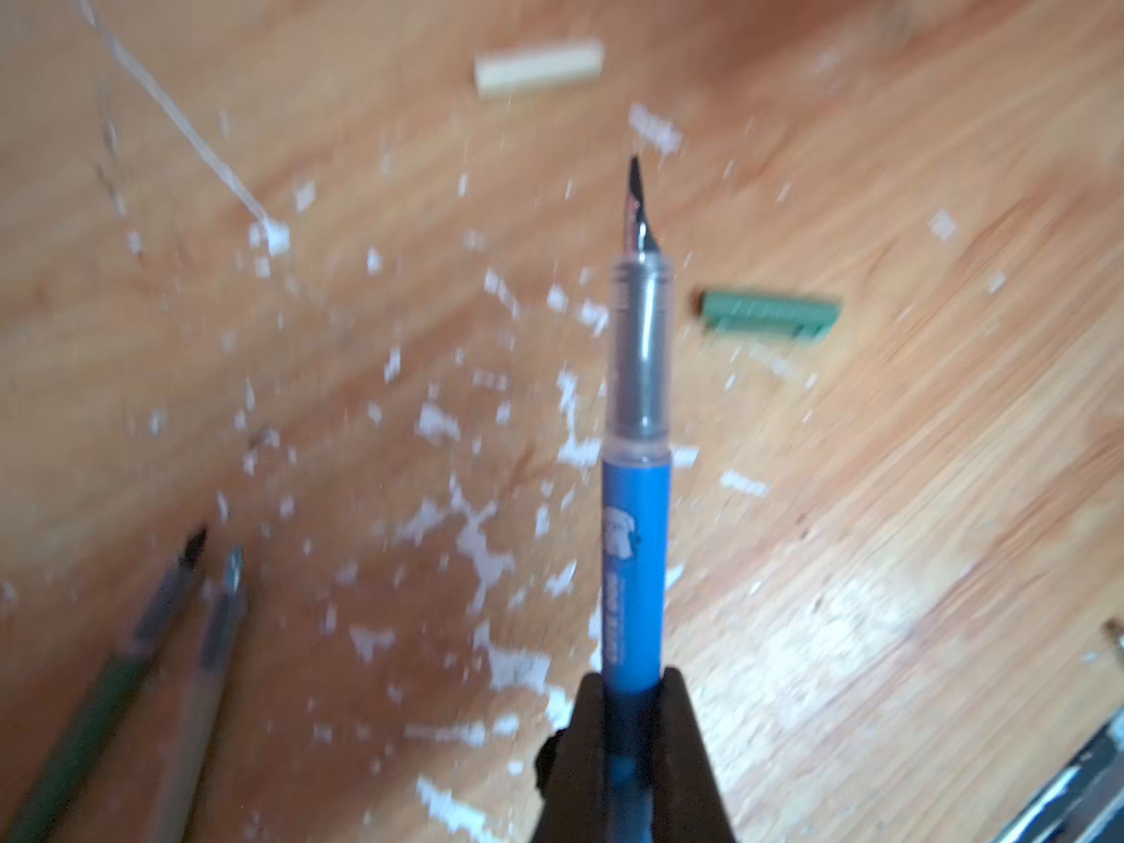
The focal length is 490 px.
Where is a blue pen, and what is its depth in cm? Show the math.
Position in the image: (637, 458)
Endpoints: (603, 514), (668, 514)
Size in pixels = 668 − 603 = 65 px
Physical size ≈ 1.1 cm
Depth = focal length × physical size / size in pixels = 490 × 1.1 / 65 = 8.3 cm
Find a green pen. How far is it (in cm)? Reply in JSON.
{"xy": [81, 742], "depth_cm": 16.7}
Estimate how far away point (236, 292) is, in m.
0.207
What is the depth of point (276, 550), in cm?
18.7
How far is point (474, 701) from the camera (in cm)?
17.9
